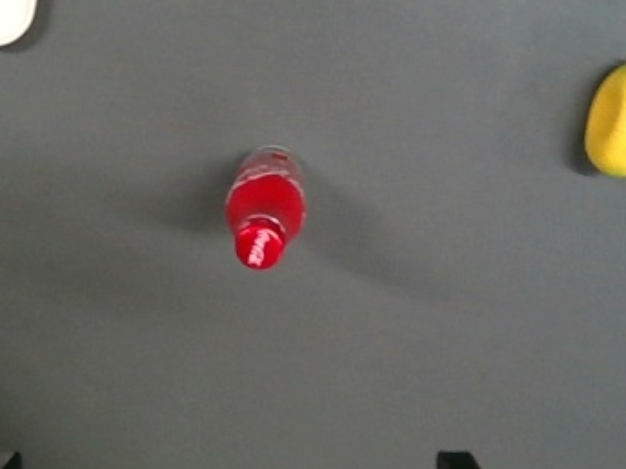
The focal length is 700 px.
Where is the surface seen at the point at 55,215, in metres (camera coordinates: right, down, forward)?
(-0.216, -0.016, 0.574)

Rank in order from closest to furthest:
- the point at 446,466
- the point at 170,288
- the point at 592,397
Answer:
1. the point at 446,466
2. the point at 170,288
3. the point at 592,397

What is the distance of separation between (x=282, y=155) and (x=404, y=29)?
0.134 meters

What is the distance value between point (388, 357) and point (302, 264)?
0.113 m

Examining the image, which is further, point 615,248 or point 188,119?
point 615,248

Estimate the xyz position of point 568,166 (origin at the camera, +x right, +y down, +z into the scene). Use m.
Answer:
(0.203, -0.055, 0.574)

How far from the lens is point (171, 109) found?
1.812 feet

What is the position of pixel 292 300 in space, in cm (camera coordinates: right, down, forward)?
(-1.9, 5.6, 60.1)

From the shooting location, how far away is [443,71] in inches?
21.67

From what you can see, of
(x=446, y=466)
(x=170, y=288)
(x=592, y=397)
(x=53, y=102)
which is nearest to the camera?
(x=446, y=466)

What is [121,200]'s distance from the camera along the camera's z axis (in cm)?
57.2

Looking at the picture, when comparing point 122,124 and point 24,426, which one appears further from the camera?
point 24,426

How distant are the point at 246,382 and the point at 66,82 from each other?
29.8 centimetres

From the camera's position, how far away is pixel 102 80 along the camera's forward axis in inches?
21.42

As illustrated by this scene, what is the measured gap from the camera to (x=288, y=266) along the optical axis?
0.592 m

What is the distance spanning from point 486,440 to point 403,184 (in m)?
0.251

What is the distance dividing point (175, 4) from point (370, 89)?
0.539ft

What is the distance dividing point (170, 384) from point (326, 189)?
0.224 meters

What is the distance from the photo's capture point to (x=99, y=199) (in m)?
0.571

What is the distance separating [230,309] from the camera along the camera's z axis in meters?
0.602

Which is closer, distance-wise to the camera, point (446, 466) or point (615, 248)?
point (446, 466)

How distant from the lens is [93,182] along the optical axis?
0.567m

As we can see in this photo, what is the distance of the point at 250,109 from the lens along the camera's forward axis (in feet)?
1.818
